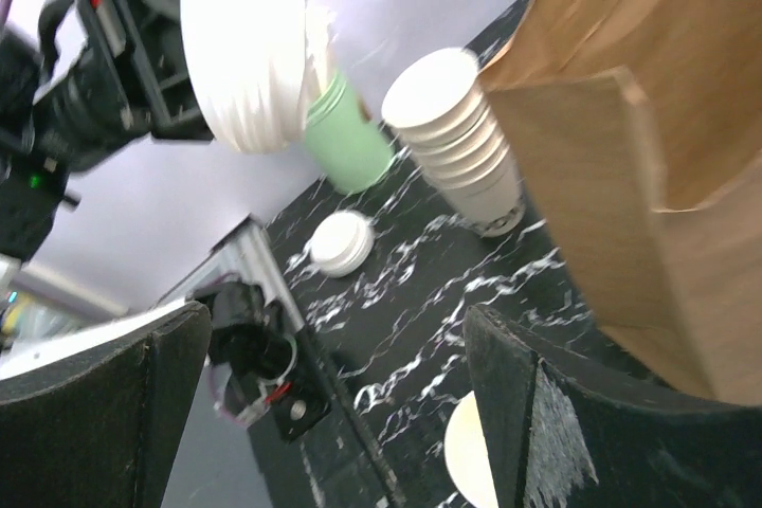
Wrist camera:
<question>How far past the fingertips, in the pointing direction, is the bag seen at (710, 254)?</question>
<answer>1.4 cm</answer>
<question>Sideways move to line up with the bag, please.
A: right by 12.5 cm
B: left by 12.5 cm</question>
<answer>A</answer>
